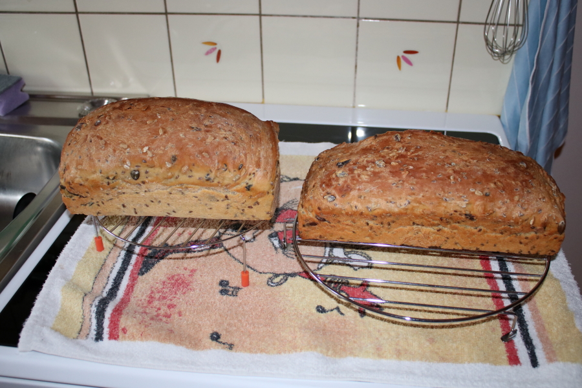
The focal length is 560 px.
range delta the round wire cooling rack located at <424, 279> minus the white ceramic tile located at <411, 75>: -8.8 inches
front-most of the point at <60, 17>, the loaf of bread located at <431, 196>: The loaf of bread located at <431, 196>
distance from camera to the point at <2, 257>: 25.2 inches
